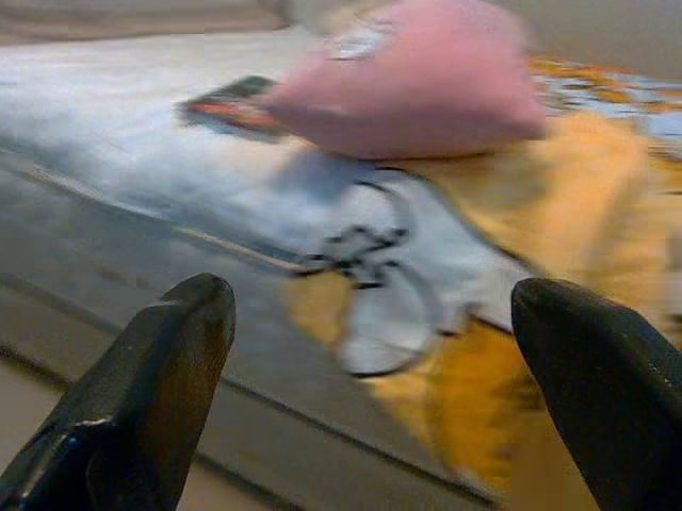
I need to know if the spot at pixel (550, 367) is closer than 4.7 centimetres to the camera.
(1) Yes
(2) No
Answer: 2
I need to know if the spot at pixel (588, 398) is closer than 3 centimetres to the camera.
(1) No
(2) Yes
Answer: 1
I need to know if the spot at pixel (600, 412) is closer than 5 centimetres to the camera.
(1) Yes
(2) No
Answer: 2
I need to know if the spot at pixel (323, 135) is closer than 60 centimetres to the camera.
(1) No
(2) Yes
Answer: 2
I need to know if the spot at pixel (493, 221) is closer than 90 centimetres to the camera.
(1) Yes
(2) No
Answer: 1
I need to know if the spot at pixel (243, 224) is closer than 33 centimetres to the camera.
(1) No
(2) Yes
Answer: 1
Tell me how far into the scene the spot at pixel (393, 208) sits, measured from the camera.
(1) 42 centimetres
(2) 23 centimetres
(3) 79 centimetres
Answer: 1
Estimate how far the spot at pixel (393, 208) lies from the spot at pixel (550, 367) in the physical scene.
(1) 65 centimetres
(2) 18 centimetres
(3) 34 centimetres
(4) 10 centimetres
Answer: 3
